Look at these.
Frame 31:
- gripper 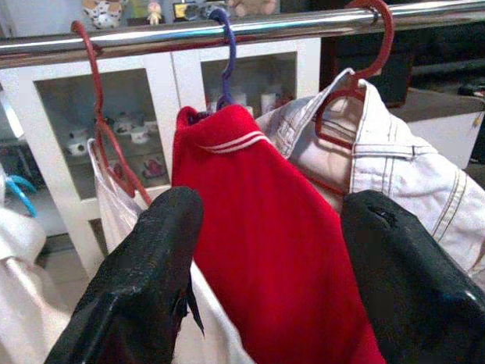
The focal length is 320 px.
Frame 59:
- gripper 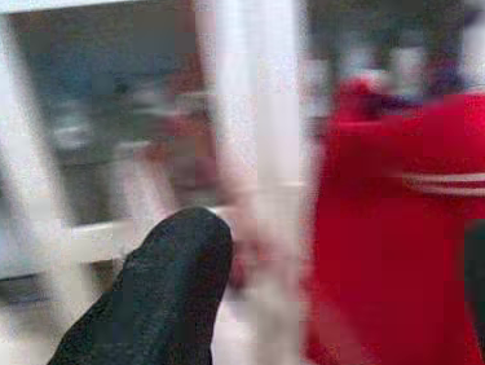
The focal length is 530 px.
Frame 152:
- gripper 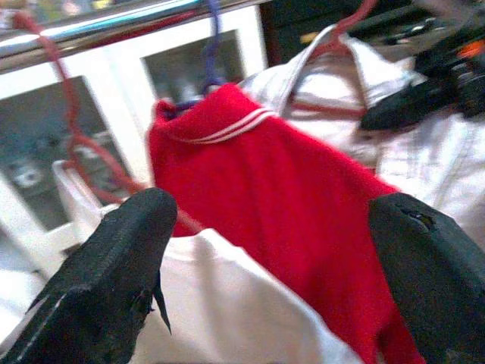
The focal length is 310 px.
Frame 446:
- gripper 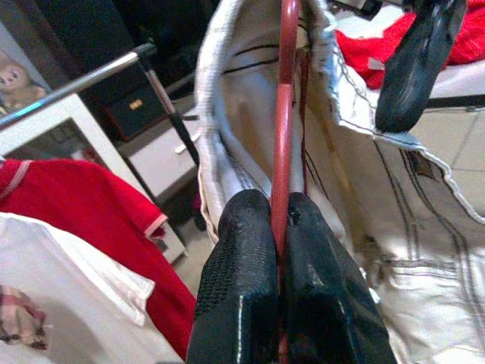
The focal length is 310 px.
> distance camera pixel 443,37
127 millimeters
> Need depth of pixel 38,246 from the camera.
508 millimeters
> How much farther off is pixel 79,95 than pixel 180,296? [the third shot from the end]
752 millimeters
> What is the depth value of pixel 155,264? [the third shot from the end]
78 millimeters
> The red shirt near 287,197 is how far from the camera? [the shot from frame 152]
242 millimeters
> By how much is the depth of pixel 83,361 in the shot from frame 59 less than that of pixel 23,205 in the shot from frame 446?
494 millimeters
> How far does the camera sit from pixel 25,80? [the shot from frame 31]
650 millimeters
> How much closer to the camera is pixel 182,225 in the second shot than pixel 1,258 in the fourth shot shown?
430 millimeters
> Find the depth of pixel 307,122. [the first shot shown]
303 millimeters
